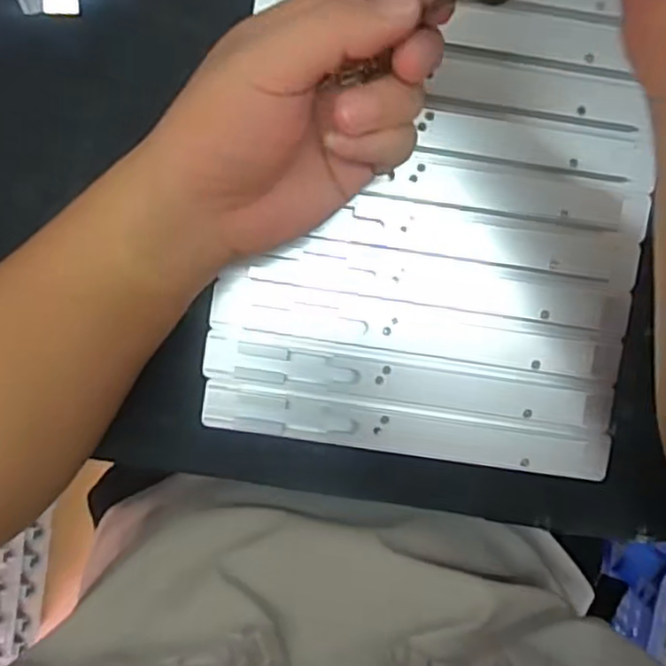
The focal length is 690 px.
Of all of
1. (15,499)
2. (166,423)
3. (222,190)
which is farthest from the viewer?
(166,423)

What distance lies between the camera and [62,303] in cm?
28.4

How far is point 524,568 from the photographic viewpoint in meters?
0.447

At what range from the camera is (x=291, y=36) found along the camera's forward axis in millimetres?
249

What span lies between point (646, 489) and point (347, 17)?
0.288 m

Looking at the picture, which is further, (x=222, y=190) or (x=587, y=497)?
(x=587, y=497)

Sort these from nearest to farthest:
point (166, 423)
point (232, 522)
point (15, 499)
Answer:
point (15, 499) → point (232, 522) → point (166, 423)

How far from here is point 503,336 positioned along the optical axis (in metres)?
0.358

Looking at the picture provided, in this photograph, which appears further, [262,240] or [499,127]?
[499,127]

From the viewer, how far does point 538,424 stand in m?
0.360

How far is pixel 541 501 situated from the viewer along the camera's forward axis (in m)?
0.381

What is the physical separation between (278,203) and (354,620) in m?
0.202

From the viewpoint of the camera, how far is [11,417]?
29.6 centimetres

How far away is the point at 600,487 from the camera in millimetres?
378

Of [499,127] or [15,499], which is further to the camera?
[499,127]

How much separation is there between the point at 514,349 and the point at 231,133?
183 mm

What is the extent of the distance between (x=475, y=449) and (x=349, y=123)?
18.5 cm

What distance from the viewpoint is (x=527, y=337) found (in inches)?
14.06

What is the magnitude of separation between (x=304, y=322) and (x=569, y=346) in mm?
138

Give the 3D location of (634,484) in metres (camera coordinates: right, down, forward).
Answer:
(0.164, 0.082, 0.376)

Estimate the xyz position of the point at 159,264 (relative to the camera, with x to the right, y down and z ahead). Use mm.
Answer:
(-74, -29, 296)

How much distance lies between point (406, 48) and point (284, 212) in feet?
0.274

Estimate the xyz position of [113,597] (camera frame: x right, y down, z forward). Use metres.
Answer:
(-0.111, 0.133, 0.350)
